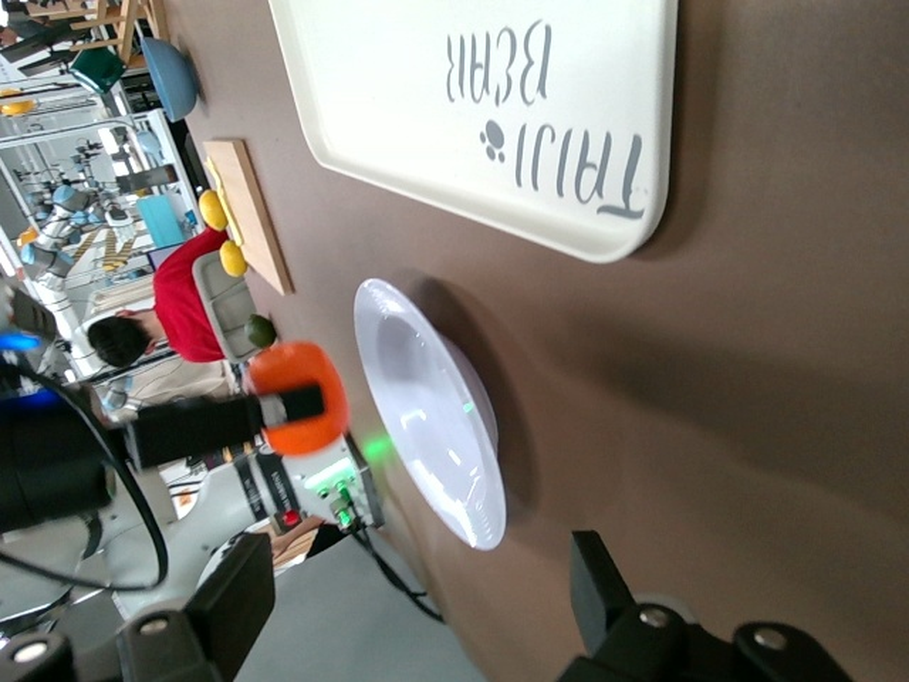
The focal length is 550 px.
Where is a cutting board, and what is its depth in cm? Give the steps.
Location: (229, 155)
Edges: (223, 141), (278, 292)
Size in the image = √((278 − 223)² + (292 − 141)²) = 161 px
Real size ≈ 24.6 cm
Depth = focal length × real size ÷ size in the image = 550 × 24.6 ÷ 161 = 84.0 cm
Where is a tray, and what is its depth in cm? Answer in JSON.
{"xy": [516, 114], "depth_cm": 24.0}
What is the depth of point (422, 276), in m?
0.404
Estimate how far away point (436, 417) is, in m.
0.462
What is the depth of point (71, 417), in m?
0.307
